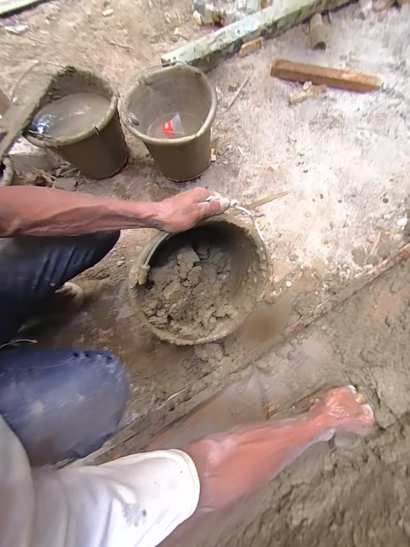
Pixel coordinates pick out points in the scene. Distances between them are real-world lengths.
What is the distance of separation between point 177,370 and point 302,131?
1.005 meters

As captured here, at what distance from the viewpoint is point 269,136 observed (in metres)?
0.785

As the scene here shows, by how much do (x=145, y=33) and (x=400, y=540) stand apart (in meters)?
1.915

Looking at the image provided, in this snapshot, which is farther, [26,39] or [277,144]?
[26,39]

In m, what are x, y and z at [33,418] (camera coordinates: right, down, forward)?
(-0.202, 0.171, 0.234)

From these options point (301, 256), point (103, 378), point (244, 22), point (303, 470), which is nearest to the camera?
point (103, 378)

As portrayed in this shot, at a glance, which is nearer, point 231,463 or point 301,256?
point 231,463

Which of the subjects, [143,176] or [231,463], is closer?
[231,463]

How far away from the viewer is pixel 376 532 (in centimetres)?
32.3

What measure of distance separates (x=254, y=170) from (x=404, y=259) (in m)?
0.554

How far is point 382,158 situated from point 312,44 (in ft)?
2.160

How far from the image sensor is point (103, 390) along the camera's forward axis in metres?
0.264

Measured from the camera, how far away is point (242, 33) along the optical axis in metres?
0.847

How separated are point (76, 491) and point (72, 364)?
12.8 centimetres

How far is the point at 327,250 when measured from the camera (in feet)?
2.084

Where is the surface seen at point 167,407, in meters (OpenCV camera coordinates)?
(-0.095, 0.339, 0.502)

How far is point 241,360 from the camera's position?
52.3cm

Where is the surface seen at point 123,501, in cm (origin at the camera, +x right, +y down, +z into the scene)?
(-8.3, 23.3, 20.2)

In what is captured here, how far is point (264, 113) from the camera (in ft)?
2.676

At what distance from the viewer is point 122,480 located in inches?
8.52

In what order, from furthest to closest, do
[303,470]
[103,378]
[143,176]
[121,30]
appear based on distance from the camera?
[121,30], [143,176], [303,470], [103,378]

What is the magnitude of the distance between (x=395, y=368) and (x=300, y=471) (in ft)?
1.101

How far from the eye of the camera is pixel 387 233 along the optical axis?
638 millimetres
